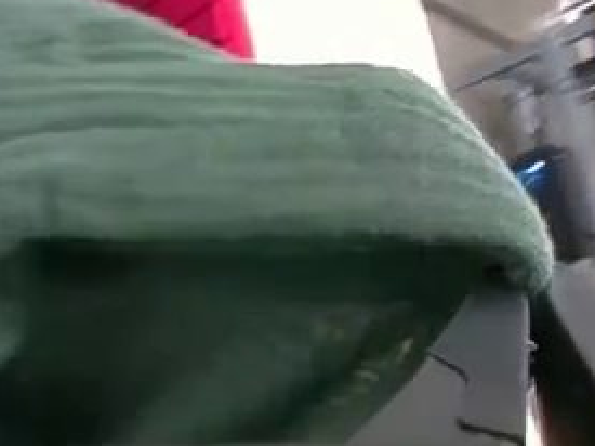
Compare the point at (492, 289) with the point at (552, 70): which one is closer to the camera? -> the point at (492, 289)
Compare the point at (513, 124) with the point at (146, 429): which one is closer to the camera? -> the point at (146, 429)
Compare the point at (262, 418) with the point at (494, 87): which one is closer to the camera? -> the point at (262, 418)
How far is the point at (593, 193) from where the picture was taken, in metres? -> about 2.71 m
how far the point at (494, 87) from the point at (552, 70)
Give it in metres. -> about 0.42 m
